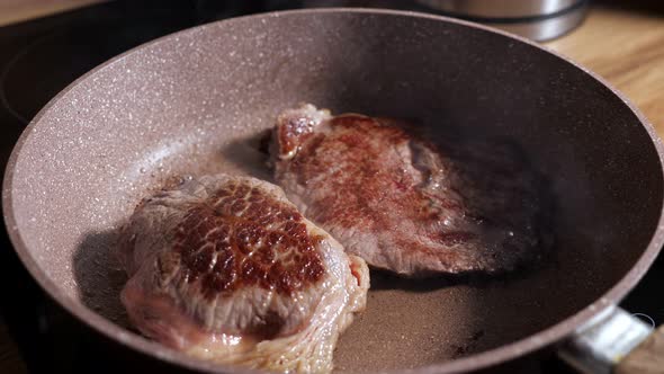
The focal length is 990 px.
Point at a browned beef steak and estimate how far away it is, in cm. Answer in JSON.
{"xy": [409, 193], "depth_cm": 45.5}
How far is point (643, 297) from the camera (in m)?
0.433
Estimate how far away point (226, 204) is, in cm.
41.2
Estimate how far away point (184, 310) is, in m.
0.385
